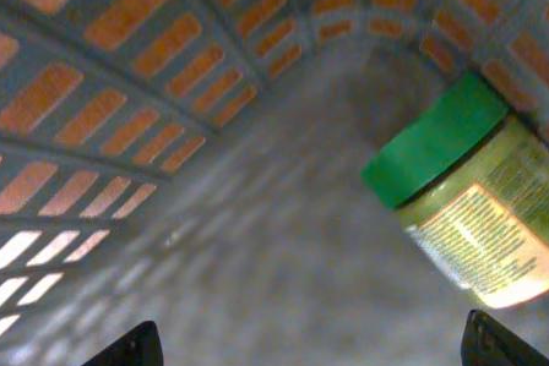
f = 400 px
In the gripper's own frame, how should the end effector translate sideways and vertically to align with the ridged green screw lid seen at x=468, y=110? Right: 0.063 m and up: 0.037 m.
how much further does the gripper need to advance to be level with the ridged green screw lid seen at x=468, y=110 0.078 m.
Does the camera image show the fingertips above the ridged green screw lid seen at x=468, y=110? Nope.
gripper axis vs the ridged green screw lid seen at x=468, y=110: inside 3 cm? Nope.
